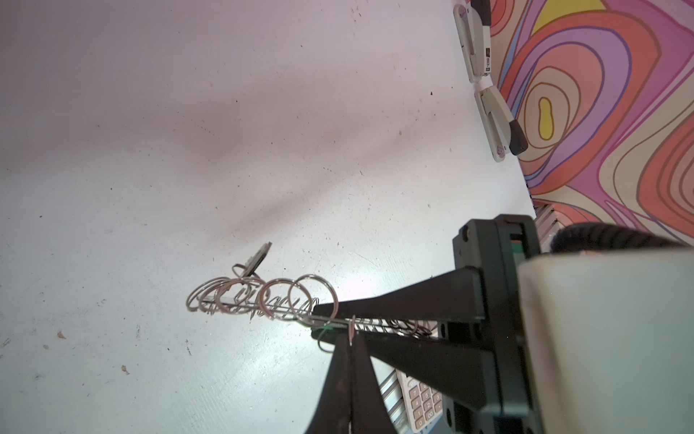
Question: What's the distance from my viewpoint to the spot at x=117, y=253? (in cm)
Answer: Around 25.6 centimeters

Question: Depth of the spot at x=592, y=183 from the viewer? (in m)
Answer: Around 0.558 meters

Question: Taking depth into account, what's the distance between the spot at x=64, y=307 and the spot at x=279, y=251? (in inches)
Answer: Around 8.2 inches

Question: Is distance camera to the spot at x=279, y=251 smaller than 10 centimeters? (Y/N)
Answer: N

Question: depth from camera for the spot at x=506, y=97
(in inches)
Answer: Around 24.6 inches

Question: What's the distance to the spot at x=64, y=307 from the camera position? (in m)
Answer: Around 0.236 meters

